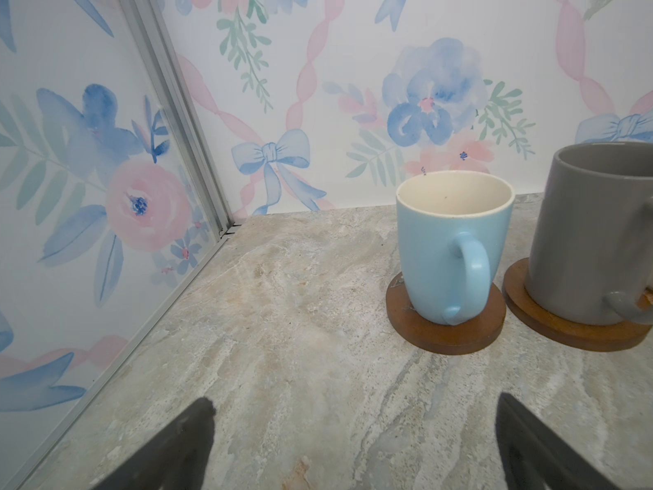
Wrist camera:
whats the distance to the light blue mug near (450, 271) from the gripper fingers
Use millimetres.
It measures 130 millimetres.
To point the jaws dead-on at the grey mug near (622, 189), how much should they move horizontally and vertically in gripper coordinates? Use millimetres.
Shift 168 millimetres right and 45 millimetres up.
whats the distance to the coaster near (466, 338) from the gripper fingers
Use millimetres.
It measures 166 millimetres.
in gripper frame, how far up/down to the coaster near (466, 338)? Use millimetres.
Move 73 millimetres down.
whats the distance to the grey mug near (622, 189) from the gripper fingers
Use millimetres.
It measures 202 millimetres.
